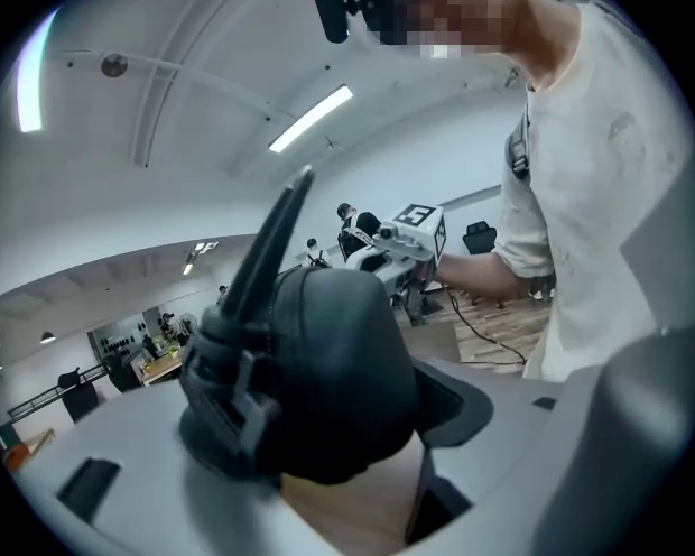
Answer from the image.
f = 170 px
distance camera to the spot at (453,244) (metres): 2.46
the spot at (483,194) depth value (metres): 2.05
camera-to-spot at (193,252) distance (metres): 3.47
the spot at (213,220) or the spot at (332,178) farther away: spot at (332,178)
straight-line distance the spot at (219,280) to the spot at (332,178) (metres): 4.58
